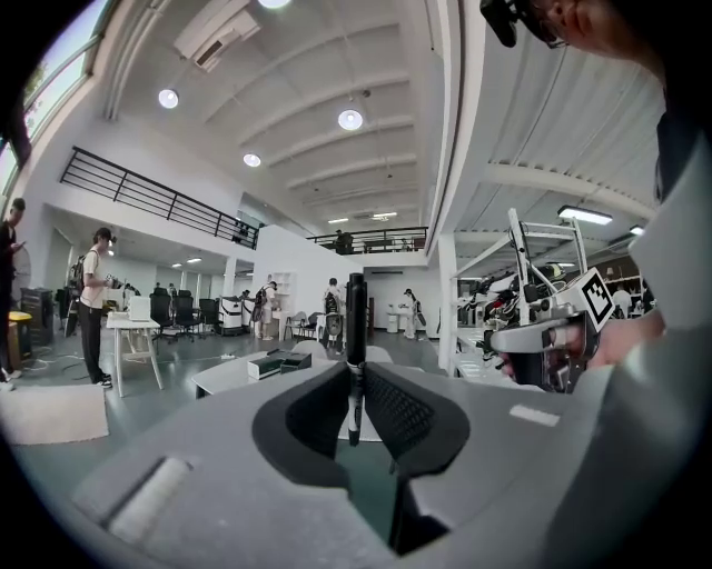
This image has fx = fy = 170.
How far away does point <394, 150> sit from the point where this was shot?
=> Somewhere near 491.1 centimeters.
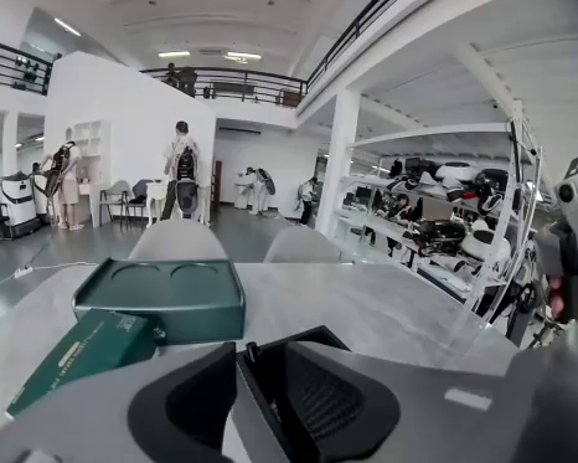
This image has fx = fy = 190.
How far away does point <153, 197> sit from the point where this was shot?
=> Somewhere near 263.7 centimeters.
